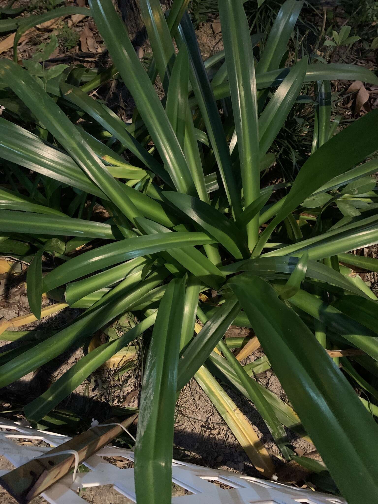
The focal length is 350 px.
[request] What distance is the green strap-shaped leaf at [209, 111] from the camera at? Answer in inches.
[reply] 25.0 inches
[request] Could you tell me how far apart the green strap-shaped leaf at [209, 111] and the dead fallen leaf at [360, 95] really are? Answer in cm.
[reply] 49.4 centimeters
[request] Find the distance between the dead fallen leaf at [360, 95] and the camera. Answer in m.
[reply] 0.890 meters
